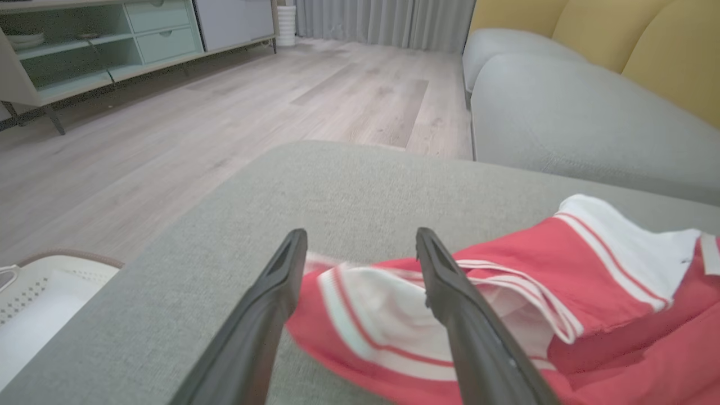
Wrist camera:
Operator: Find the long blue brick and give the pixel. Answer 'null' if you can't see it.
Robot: null
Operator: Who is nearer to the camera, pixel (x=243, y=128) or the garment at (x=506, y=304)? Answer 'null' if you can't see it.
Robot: Going with the garment at (x=506, y=304).
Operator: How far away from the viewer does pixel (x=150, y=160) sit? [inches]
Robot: Maybe 41.9 inches.
